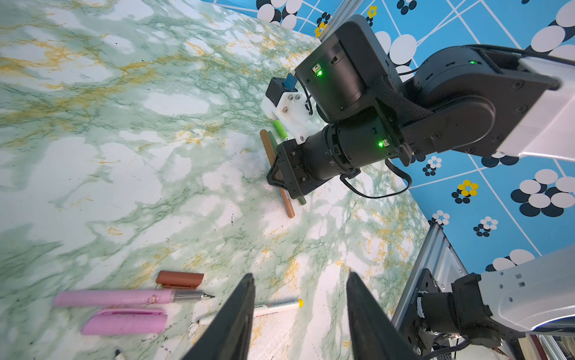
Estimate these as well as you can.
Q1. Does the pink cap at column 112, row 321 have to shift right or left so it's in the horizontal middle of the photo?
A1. right

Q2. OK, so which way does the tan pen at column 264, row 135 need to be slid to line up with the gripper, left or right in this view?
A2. right

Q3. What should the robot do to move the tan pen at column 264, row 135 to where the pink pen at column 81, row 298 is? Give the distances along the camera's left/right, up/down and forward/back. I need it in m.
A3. 0.120 left; 0.149 down; 0.174 back

